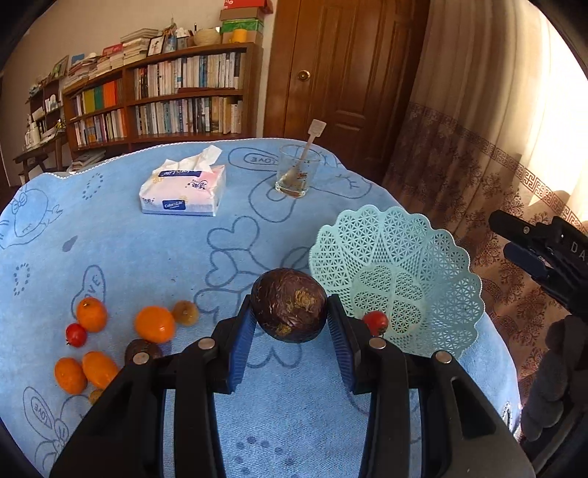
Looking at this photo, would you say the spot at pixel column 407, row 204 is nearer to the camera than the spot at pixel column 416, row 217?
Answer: no
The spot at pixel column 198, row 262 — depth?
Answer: 0.258 m
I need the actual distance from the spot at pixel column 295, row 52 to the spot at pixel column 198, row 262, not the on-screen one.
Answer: 1.281 m
